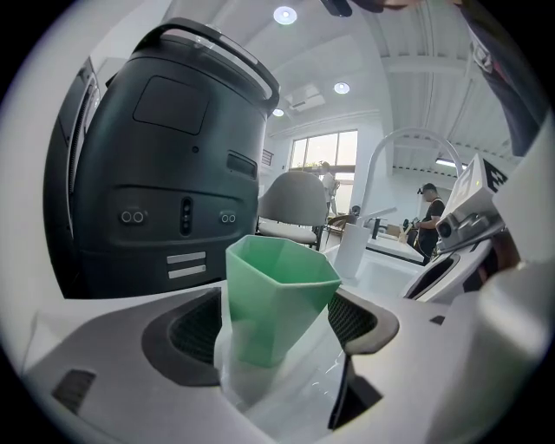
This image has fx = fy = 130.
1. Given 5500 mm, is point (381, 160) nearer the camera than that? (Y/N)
Y
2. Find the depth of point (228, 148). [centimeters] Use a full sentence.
The camera is separated from point (228, 148) by 31.2 cm.
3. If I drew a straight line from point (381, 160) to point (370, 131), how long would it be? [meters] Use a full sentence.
Going straight from point (381, 160) to point (370, 131) covers 1.229 m.
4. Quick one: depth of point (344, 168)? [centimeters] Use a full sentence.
The distance between the lens and point (344, 168) is 455.7 cm.
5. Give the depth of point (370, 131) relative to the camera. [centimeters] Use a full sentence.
Point (370, 131) has a depth from the camera of 354.9 cm.
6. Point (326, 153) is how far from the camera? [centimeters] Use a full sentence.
Point (326, 153) is at a depth of 503.1 cm.
